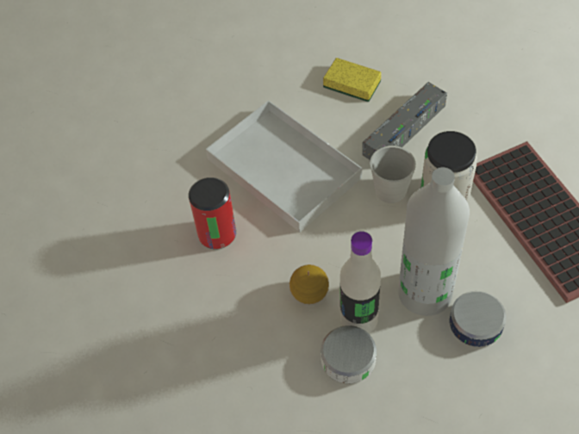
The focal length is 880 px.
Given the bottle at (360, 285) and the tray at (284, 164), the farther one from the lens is the tray.
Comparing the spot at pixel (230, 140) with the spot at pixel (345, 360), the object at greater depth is the spot at pixel (230, 140).
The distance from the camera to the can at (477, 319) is 1.4 m.
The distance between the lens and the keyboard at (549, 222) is 1.5 m.
